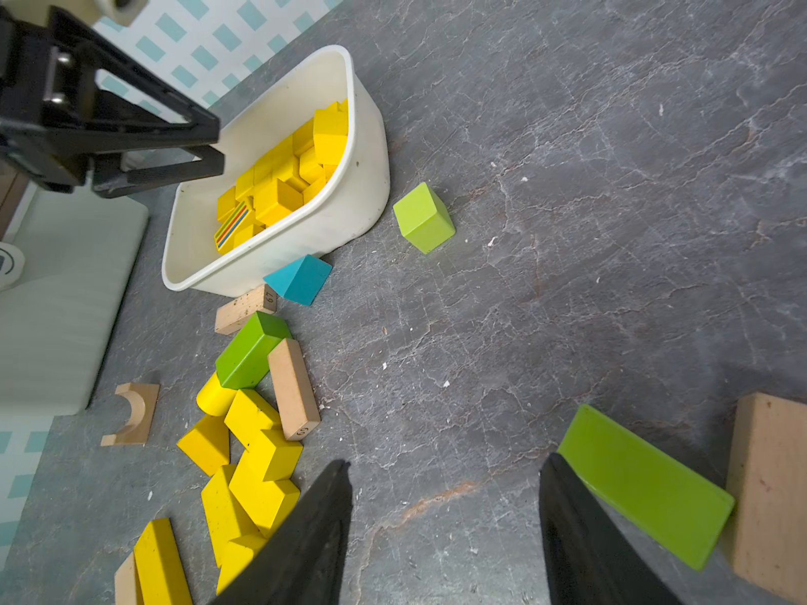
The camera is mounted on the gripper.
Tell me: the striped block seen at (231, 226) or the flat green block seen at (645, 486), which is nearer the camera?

the flat green block

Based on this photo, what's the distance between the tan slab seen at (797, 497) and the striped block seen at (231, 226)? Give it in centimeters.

44.5 cm

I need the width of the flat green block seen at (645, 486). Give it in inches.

1.1 in

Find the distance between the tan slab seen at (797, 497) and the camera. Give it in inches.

4.6 in

